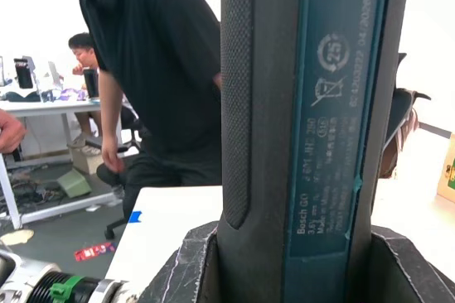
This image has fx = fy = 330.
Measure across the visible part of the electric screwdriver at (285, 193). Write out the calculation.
Physical size ≈ 3.1 cm
Endpoints: (223, 192), (373, 195)
Apparent size = √((373 − 223)² + (195 − 192)²) = 150 px
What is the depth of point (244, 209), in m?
0.066
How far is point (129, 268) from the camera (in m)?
0.423
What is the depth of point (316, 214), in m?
0.063
